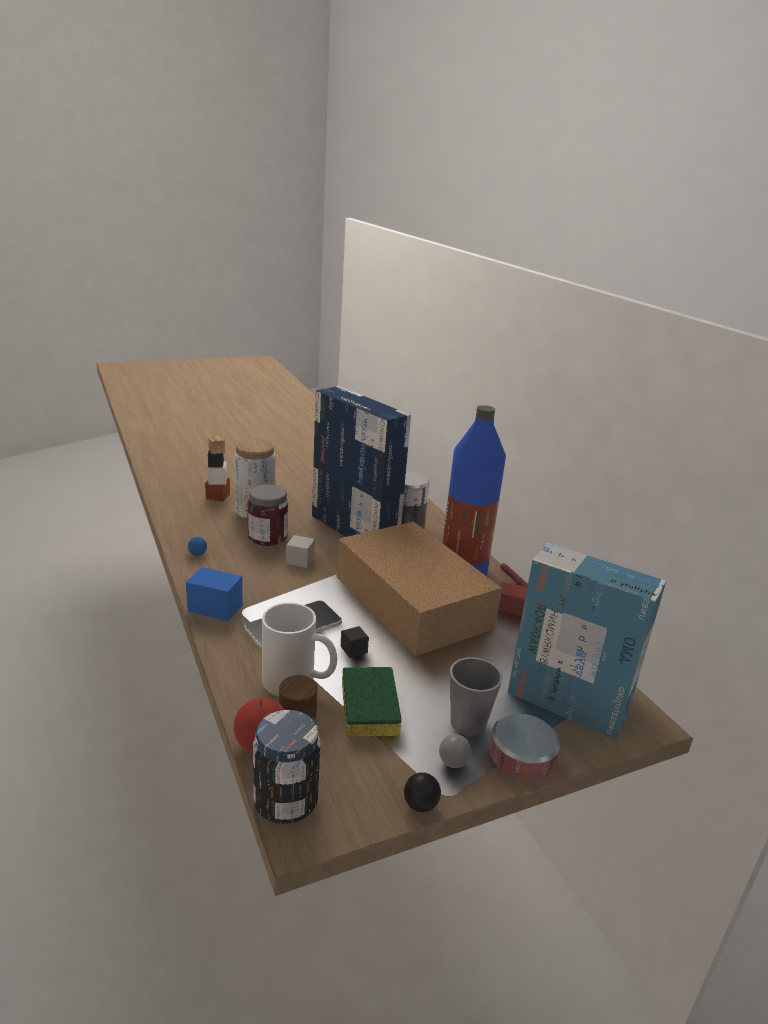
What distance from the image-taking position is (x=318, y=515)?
57.39 inches

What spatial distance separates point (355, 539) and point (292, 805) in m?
0.528

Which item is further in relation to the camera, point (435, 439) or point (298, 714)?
point (435, 439)

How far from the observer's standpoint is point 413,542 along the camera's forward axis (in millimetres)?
1243

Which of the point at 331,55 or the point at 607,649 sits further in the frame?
the point at 331,55

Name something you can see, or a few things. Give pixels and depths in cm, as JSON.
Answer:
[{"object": "can", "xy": [524, 746], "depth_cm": 88.9}, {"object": "mug", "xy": [291, 646], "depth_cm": 95.2}]

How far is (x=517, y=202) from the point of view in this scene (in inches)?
148.75

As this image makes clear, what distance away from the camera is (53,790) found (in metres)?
1.901

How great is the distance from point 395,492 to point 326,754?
0.546 metres

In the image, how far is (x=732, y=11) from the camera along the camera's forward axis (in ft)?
9.552

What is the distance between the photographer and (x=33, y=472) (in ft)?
11.877

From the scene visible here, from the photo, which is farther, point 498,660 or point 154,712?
point 154,712

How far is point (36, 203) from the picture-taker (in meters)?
3.435

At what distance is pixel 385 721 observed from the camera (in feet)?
3.029

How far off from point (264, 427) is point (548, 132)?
258.2 cm

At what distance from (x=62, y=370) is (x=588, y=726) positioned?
141.78 inches

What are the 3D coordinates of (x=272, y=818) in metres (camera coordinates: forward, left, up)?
(0.797, 0.123, -0.337)

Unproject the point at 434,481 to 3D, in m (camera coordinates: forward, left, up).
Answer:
(2.125, -0.148, 0.089)
